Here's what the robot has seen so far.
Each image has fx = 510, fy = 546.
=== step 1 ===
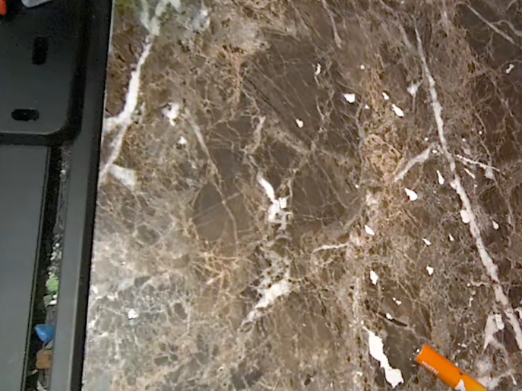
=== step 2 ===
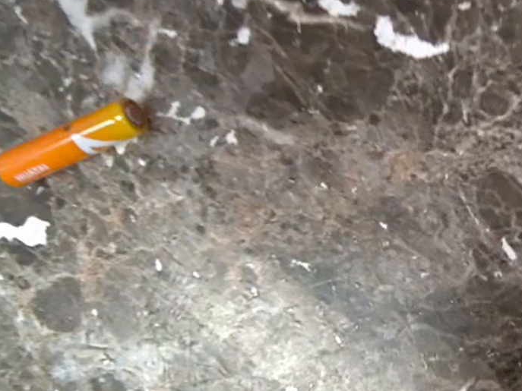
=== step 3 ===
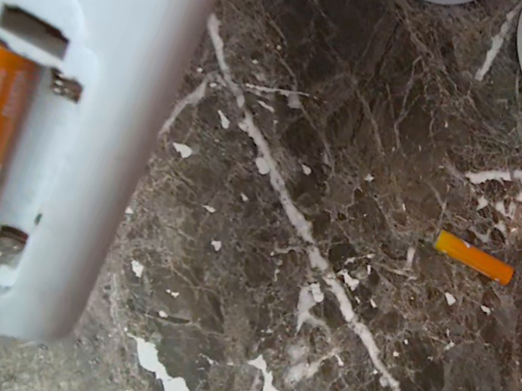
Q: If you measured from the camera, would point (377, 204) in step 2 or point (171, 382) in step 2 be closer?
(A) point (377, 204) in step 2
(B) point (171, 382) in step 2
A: (A) point (377, 204) in step 2
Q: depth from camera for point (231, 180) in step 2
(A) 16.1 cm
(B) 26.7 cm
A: (A) 16.1 cm
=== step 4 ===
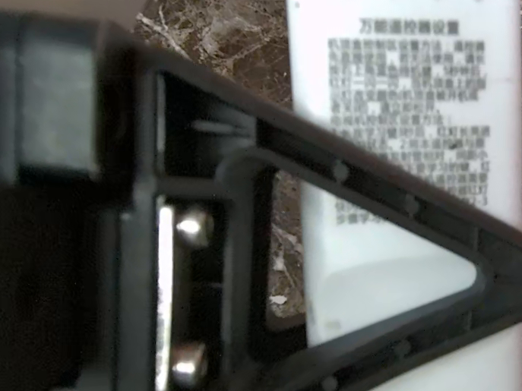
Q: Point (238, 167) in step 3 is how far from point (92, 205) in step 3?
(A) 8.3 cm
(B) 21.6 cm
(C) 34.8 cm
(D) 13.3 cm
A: (D) 13.3 cm
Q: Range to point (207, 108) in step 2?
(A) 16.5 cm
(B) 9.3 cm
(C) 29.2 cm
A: (A) 16.5 cm
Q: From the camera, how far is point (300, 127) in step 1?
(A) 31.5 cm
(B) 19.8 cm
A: (A) 31.5 cm
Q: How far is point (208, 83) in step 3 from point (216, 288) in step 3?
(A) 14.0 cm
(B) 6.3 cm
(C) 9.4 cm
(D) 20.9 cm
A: (C) 9.4 cm
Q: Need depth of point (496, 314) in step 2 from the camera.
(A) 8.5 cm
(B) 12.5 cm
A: (B) 12.5 cm
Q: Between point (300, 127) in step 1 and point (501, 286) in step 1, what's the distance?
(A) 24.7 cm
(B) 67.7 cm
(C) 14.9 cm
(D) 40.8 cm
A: (C) 14.9 cm
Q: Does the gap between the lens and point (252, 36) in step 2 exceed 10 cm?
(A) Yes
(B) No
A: (A) Yes
